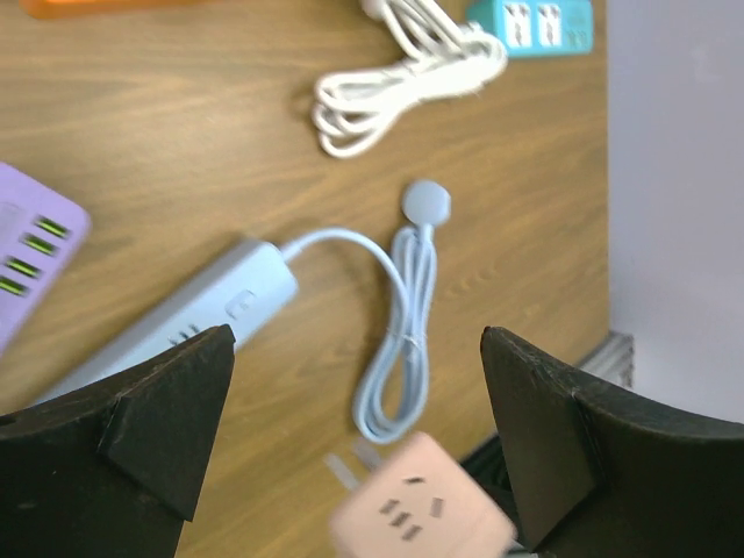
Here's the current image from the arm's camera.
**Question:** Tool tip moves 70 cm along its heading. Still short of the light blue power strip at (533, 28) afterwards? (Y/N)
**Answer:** N.

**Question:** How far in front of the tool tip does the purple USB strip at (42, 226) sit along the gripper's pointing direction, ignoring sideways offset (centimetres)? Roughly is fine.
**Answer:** 7 cm.

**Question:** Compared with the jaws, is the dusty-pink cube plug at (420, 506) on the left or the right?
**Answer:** Right.

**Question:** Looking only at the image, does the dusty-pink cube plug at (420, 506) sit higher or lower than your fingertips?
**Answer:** Lower.

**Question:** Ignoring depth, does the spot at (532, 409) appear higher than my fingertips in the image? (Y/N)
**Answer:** N.

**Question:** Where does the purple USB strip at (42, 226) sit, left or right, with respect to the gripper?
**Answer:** Left.

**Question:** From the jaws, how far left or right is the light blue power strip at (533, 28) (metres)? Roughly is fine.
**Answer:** Right 0.15 m.

